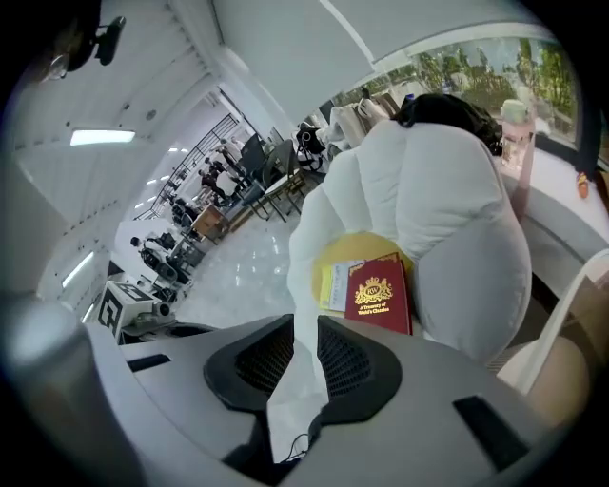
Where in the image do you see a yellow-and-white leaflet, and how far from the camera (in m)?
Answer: [336, 284], 0.52 m
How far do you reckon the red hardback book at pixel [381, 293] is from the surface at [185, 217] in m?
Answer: Approximately 4.53 m.
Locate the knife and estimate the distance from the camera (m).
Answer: There isn't a knife in this view.
